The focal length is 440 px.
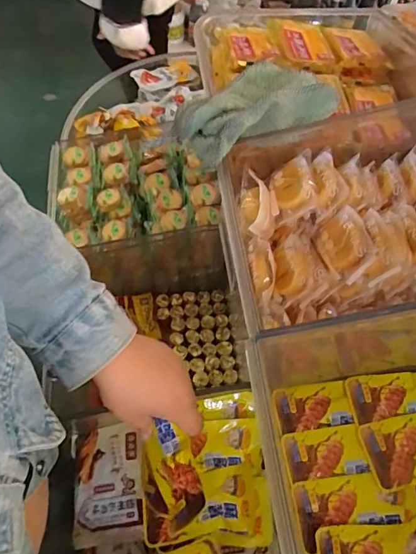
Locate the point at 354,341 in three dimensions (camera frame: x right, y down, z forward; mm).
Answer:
(188, 83, 563)

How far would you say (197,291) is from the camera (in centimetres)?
83.1

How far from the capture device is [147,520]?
20.05 inches

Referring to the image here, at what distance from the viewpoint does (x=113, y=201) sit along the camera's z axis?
2.400ft

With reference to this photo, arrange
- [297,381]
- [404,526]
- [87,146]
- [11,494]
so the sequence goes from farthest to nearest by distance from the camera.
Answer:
[87,146] → [297,381] → [404,526] → [11,494]

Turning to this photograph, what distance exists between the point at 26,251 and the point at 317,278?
322 mm

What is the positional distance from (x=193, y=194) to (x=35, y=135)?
5.593ft

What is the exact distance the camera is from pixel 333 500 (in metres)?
0.49

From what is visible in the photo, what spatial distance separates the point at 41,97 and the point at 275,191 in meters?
2.02

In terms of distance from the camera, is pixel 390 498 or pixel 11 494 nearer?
pixel 11 494

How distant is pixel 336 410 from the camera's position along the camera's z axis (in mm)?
533

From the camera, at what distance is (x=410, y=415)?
52.3 cm

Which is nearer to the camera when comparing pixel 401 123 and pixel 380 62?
pixel 401 123

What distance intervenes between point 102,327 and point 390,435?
1.191ft

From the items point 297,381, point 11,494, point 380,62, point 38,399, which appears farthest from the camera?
point 380,62

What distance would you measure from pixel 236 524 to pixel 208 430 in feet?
0.34

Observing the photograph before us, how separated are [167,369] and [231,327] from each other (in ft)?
1.28

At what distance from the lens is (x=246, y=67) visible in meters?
0.61

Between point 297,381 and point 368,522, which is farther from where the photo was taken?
point 297,381

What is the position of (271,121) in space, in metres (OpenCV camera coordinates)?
(0.072, -0.177, 0.503)

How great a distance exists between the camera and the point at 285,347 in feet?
1.84

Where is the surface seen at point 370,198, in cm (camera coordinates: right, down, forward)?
(18.9, -9.1, 51.1)

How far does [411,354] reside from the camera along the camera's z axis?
559 mm
